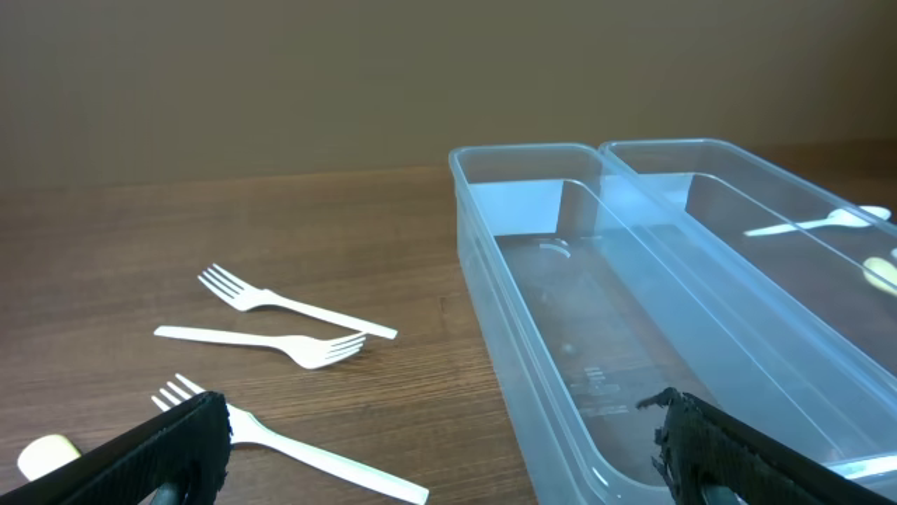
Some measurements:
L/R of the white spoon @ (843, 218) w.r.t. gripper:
Right.
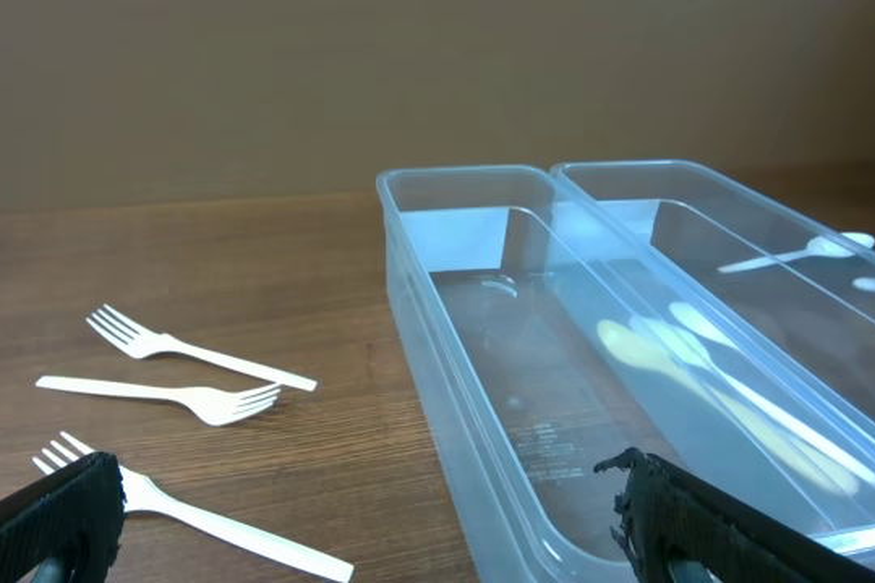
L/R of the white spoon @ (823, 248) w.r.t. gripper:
Right.
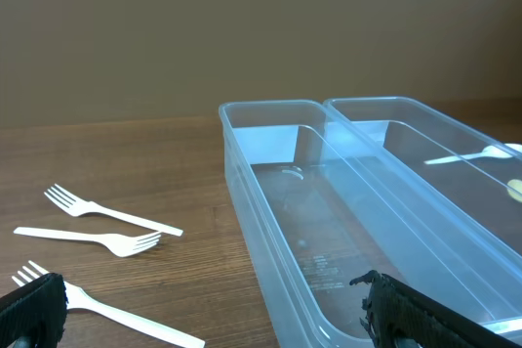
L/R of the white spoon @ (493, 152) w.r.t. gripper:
Right.
